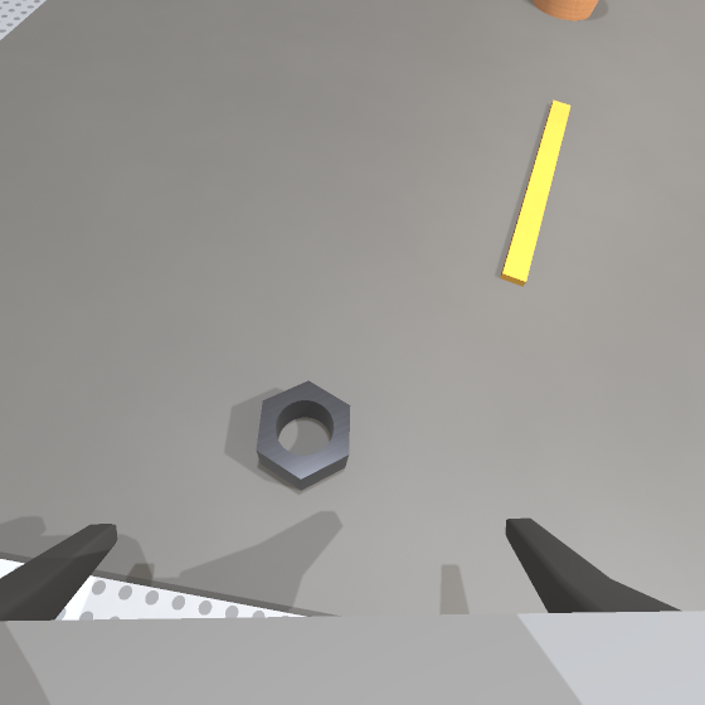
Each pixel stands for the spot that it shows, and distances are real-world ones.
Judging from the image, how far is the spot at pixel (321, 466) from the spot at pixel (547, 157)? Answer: 238mm
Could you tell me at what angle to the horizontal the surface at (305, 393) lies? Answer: 1 deg
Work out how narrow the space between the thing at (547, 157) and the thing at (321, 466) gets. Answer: 111mm
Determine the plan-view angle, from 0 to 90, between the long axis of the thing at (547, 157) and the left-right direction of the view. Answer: 68 deg
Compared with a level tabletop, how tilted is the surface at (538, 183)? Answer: 1 deg
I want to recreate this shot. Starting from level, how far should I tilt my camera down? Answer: 60 deg
